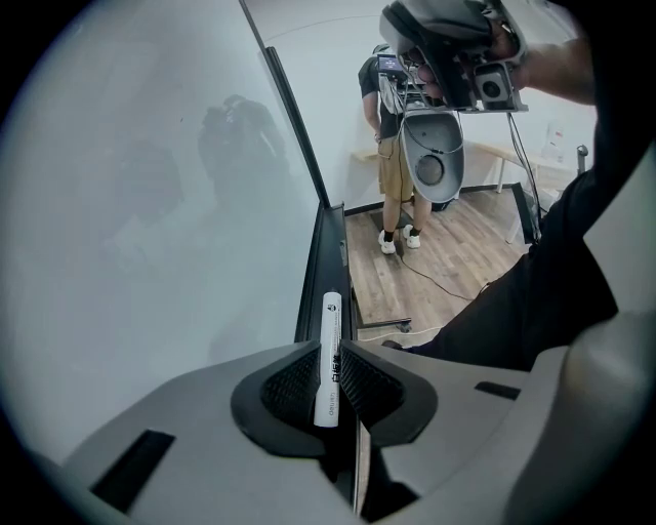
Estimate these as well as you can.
What depth does the camera see the point at (393,241) at in centimeters? Approximately 111.3 centimeters
What's the camera's distance to the black tray at (326,257) in centimeters? Approximately 19.2 centimeters
Tell me the distance between the camera and the point at (280,297). (Unit: centimeters) Approximately 12.4 centimeters
Please determine how far apart the black tray at (326,257) and the point at (280,297) are. (Unit: centimeters) Approximately 8.6 centimeters
nearer the camera? the point at (413,281) or the point at (207,223) The point at (207,223)
Of the two, the point at (434,377) and the point at (445,213), which is closest to the camera? The point at (434,377)
